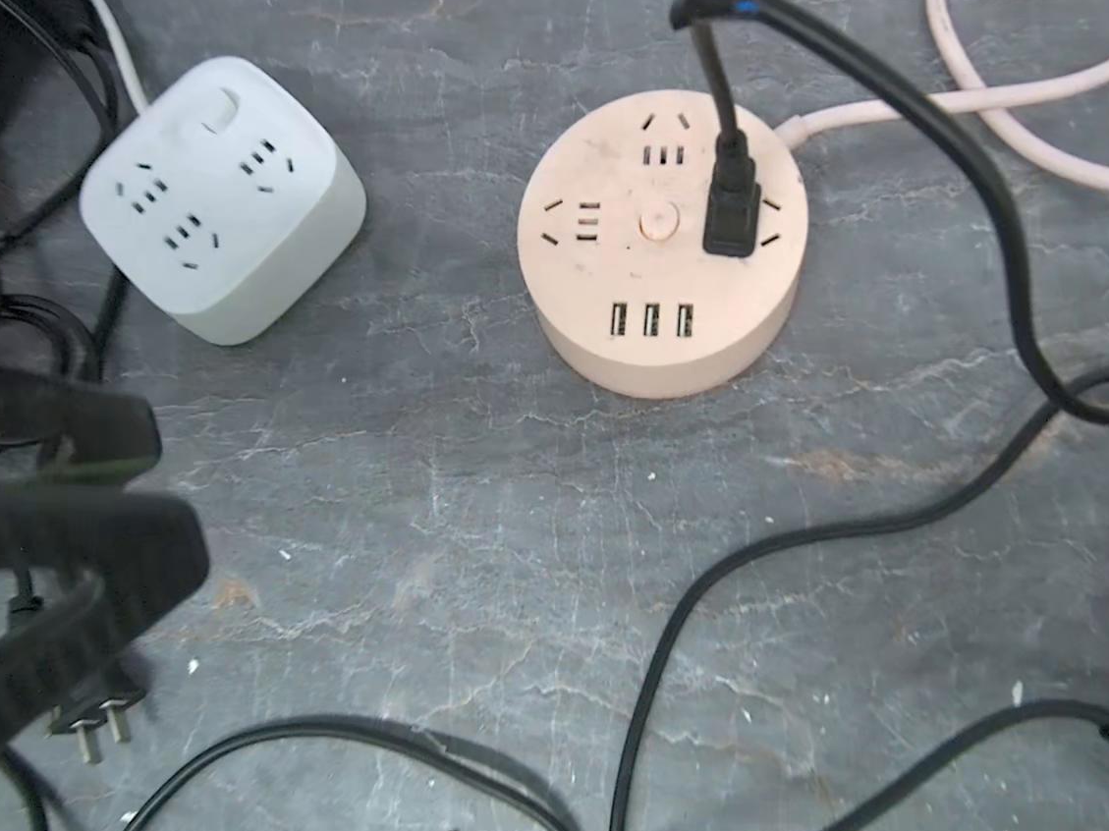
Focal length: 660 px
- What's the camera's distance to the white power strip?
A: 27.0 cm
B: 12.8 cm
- A
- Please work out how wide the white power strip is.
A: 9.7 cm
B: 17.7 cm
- A
